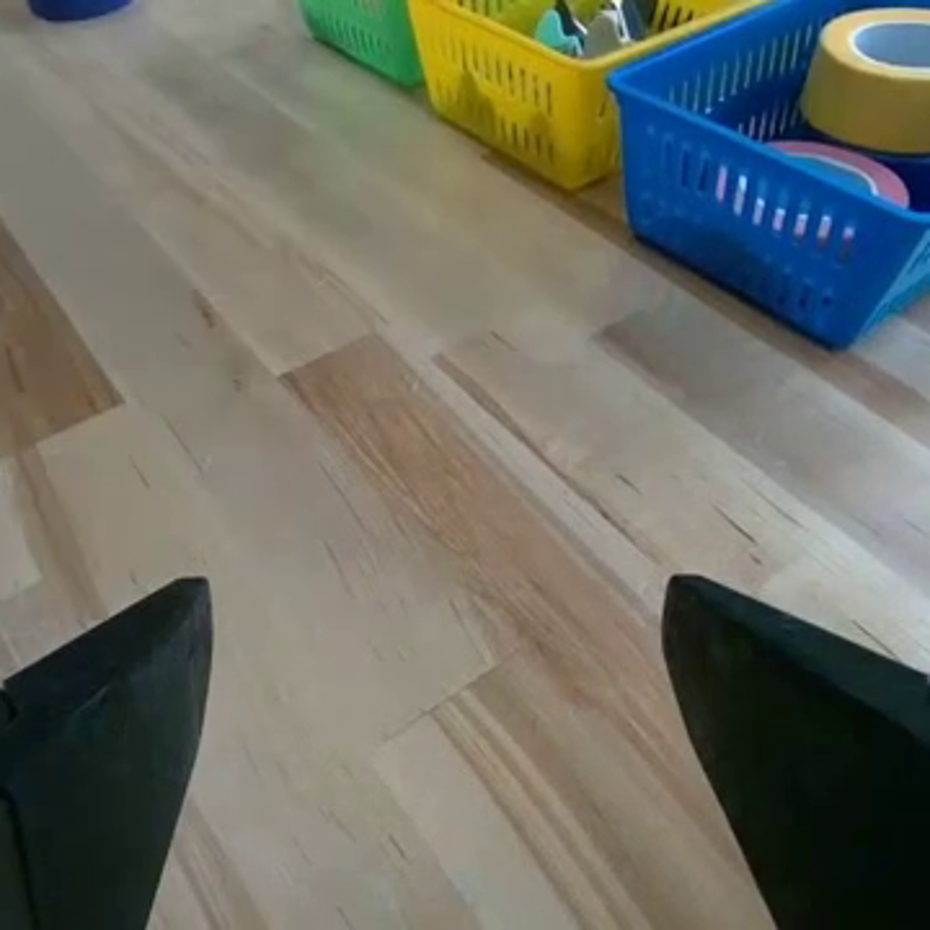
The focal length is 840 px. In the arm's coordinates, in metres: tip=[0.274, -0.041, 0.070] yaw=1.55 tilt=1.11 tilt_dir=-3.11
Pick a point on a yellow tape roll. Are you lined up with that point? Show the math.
Yellow tape roll: pixel (915, 65)
Where the gripper would land, going straight down: (466, 831)
Offset right in the image: about 0.172 m
Offset up in the image: about 0.236 m
Image right, in the arm's axes = (cos(yaw), sin(yaw)) = (cos(1.55), sin(1.55)) = (0.021, 1.000)
Image up, in the arm's axes = (-sin(yaw), cos(yaw)) = (-1.000, 0.021)
Move = offset right * image right + offset up * image up = 0.172 * (0.021, 1.000) + 0.236 * (-1.000, 0.021) = (-0.232, 0.177) m
Goal = tip + move = (0.274, -0.041) + (-0.232, 0.177) = (0.042, 0.136) m
Distance to move = sqrt((-0.232)^2 + 0.177^2) = 0.292 m
Lined up (within 0.02 m)? 0.292 >= 0.02, so no
